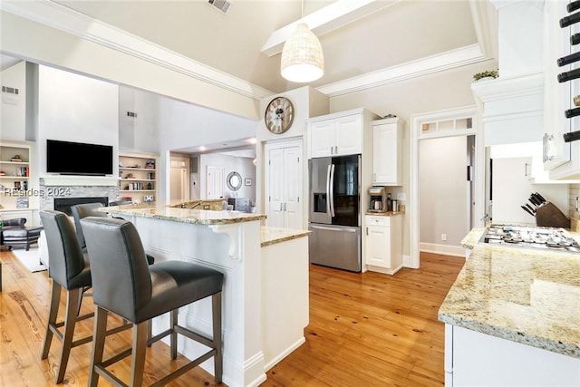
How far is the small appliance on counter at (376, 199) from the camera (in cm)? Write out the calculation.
Edges: (377, 186), (377, 212)
True size ≈ 39.5 cm
Apparent size = 212 - 186 = 26 px
Focal length ≈ 280 px
Distance from the camera = focal length × true size / apparent size = 280 × 39.5 / 26 = 425.4 cm
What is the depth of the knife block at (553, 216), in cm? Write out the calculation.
Edges: (535, 220), (570, 220)
True size ≈ 27.9 cm
Apparent size = 570 - 535 = 35 px
Distance from the camera = focal length × true size / apparent size = 280 × 27.9 / 35 = 223.2 cm
